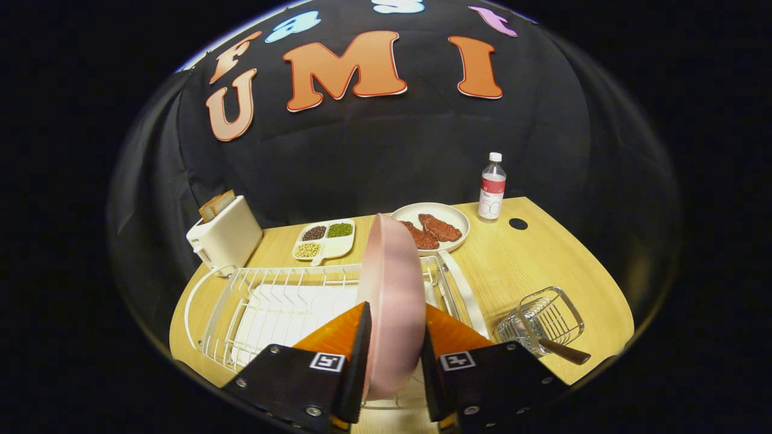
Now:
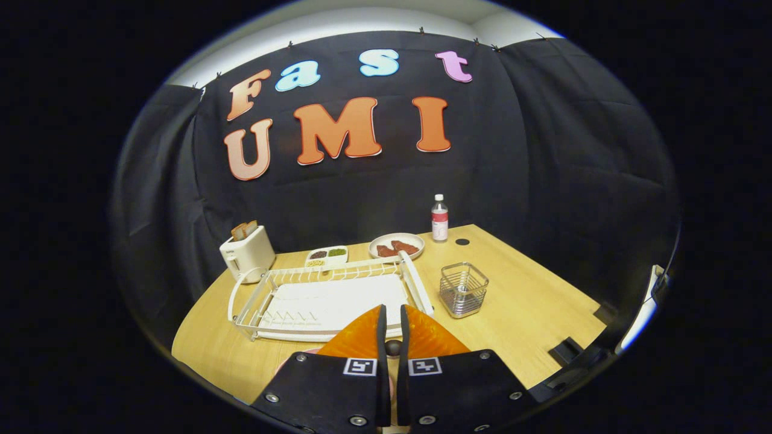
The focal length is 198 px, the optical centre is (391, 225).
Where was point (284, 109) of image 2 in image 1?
[273, 56]
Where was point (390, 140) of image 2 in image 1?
[419, 77]
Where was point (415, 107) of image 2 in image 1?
[452, 45]
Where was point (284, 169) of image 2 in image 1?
[271, 120]
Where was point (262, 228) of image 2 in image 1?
[240, 199]
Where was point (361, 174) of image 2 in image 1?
[378, 119]
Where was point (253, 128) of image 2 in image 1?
[235, 82]
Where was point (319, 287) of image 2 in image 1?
[308, 297]
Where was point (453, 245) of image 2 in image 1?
[506, 227]
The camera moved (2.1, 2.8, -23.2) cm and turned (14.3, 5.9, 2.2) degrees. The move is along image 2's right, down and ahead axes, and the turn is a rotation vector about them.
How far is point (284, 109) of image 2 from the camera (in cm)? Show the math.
Same point in image 1: (273, 56)
Lens distortion: too large to triangulate
Estimated depth ≈ 61.3 cm
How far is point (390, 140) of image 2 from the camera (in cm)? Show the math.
Same point in image 1: (419, 77)
Lens distortion: too large to triangulate
Estimated depth ≈ 73.0 cm
